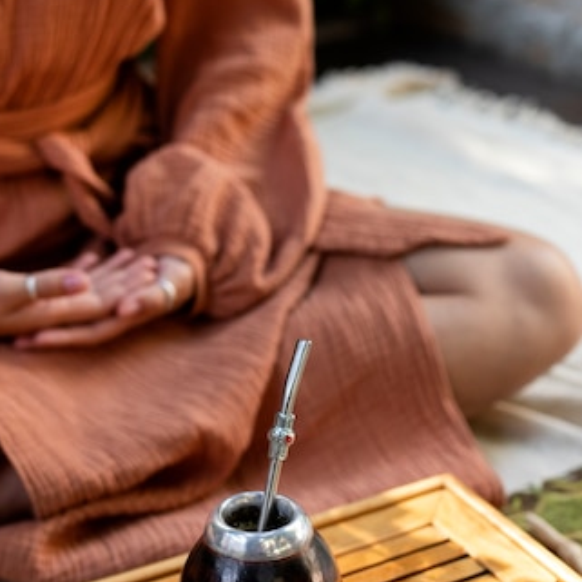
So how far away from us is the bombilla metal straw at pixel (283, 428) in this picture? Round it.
1.30 m
